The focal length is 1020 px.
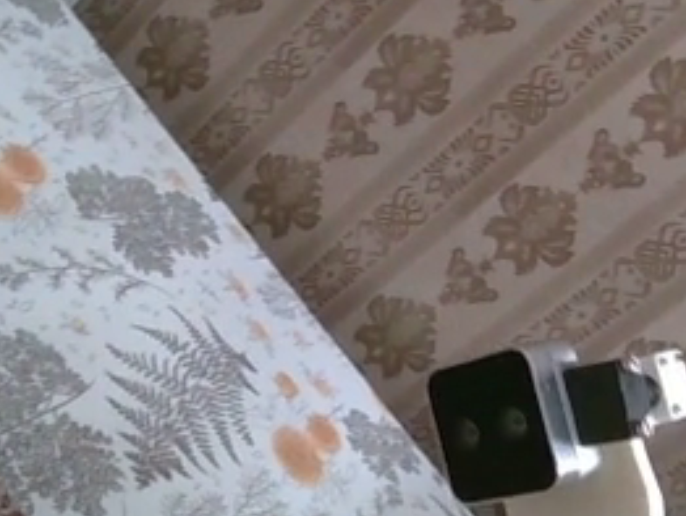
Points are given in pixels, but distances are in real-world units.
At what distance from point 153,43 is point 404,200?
0.24 m

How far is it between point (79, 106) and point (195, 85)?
0.13m

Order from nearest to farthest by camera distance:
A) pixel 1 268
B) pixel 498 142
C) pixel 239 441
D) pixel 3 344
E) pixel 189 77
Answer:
pixel 3 344 < pixel 1 268 < pixel 239 441 < pixel 498 142 < pixel 189 77

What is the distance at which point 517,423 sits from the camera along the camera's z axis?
0.27 metres

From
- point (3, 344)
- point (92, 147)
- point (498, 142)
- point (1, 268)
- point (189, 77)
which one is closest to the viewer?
point (3, 344)

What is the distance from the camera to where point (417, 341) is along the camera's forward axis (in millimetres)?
777

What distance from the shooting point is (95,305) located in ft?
1.89

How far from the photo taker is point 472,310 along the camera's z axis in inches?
29.76

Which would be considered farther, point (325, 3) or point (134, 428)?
point (325, 3)

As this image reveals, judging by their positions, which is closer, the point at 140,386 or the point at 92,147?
the point at 140,386

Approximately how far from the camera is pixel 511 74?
0.72m

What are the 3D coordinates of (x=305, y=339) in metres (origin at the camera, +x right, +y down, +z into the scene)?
(-0.027, 0.058, 0.723)

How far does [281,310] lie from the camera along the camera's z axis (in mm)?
722

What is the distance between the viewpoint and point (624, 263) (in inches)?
28.04

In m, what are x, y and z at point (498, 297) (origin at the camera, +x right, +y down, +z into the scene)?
(0.115, 0.029, 0.750)

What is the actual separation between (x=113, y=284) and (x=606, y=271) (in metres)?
0.34

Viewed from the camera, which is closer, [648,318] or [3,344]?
[3,344]

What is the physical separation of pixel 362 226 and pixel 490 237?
0.10 metres

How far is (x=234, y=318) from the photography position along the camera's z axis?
26.51 inches

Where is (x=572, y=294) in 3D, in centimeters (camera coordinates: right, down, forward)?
(16.4, 2.7, 72.8)

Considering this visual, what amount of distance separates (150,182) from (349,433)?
0.716 ft

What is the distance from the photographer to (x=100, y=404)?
52.6 centimetres

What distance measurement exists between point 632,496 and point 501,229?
481 millimetres
